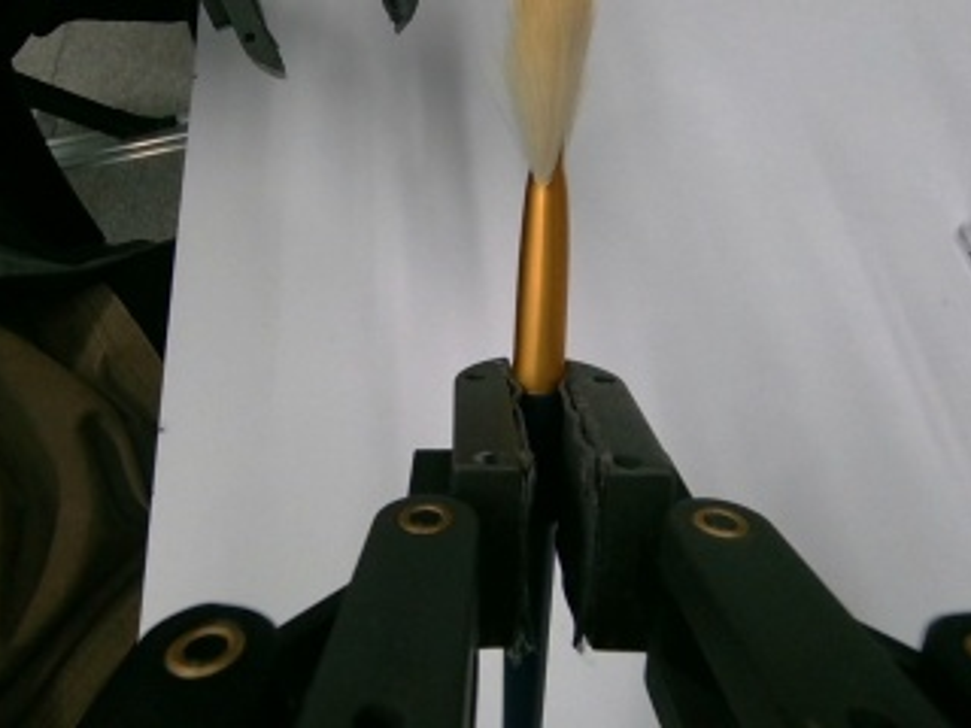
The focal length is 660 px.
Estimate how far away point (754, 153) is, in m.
0.275
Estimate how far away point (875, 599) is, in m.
0.197
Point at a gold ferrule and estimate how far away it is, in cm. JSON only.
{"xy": [544, 219], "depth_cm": 8.9}
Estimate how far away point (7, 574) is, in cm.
32.0
